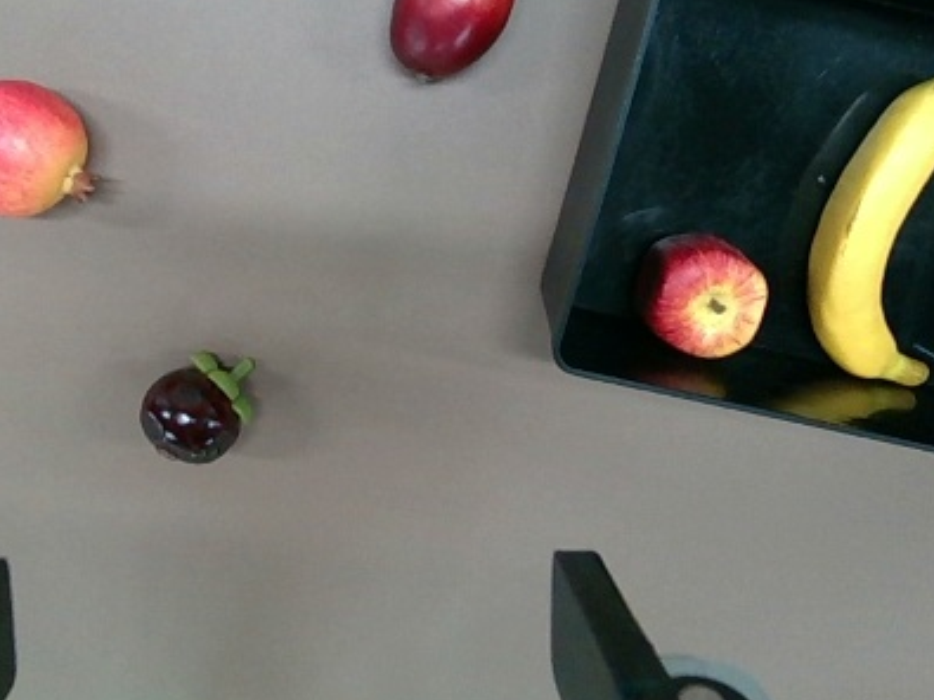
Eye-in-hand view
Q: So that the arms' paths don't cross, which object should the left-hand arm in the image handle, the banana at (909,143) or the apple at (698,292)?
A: the apple
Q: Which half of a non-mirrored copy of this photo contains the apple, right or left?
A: right
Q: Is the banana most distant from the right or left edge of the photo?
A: left
